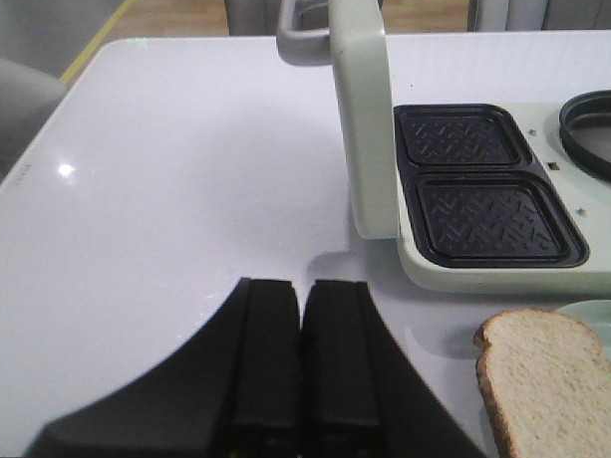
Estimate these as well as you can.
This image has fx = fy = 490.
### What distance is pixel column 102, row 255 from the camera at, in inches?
19.1 in

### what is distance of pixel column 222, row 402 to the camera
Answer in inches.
2.8 in

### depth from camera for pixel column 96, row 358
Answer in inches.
15.9 in

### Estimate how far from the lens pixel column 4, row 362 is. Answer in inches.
15.8 in

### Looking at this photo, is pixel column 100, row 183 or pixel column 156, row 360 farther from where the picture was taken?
pixel column 100, row 183

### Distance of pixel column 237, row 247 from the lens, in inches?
19.2 in

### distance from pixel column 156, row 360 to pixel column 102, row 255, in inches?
5.5 in

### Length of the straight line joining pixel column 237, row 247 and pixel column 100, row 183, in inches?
7.8 in

